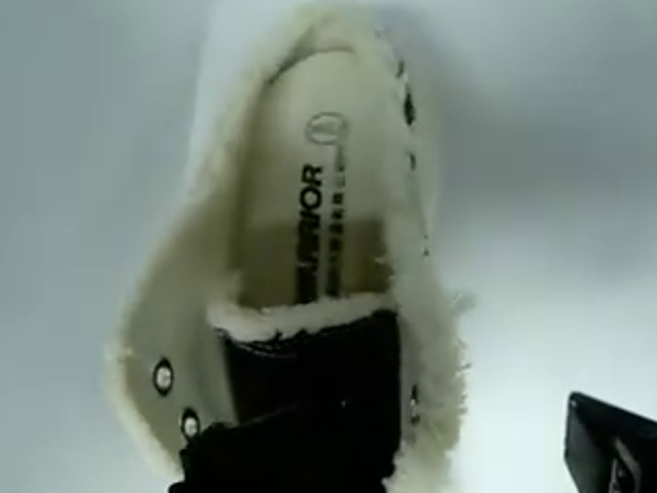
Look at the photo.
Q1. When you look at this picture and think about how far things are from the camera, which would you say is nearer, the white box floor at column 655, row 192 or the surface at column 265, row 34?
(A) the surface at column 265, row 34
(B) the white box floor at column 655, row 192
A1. (B) the white box floor at column 655, row 192

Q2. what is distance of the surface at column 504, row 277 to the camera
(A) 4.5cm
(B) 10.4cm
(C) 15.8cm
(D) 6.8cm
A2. (C) 15.8cm

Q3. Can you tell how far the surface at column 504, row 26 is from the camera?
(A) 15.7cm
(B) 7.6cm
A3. (A) 15.7cm

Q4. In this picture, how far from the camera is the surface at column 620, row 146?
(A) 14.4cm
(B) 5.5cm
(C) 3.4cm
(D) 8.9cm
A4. (A) 14.4cm

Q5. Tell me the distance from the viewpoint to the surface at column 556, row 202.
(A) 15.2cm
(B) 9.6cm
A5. (A) 15.2cm

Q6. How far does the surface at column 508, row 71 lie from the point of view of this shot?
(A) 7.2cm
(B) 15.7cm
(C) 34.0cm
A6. (B) 15.7cm

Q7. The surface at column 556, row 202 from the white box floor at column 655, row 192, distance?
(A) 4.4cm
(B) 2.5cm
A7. (A) 4.4cm

